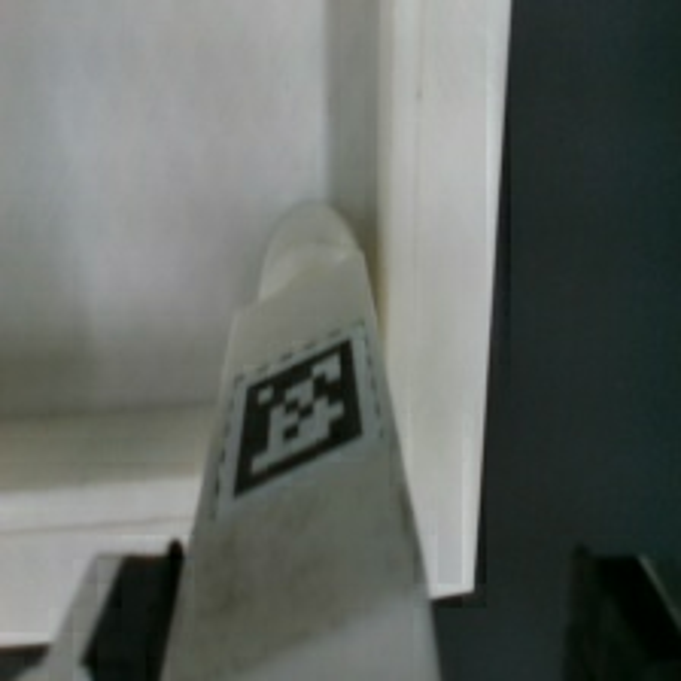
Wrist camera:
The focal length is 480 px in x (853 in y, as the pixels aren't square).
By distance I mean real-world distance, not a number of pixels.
The spot at column 478, row 107 lies at a distance from the spot at column 141, row 439 of about 10.6 cm.
In the real scene, the spot at column 475, row 293 and the spot at column 202, row 92 are separated by 8.1 cm, point to point.
In this image, the depth of the spot at column 478, row 107 is roughly 11.5 cm.
Straight-line distance, the spot at column 618, row 421 to the spot at column 460, row 293: 8.4 cm.
The distance between the lens and the spot at column 141, row 439 is 14.0 cm.
Of the spot at column 618, row 421 and the spot at column 202, row 92, nearest the camera position is the spot at column 202, row 92.
Of the spot at column 460, row 293 and the spot at column 579, row 287, the more distant from the viewpoint is the spot at column 579, row 287.
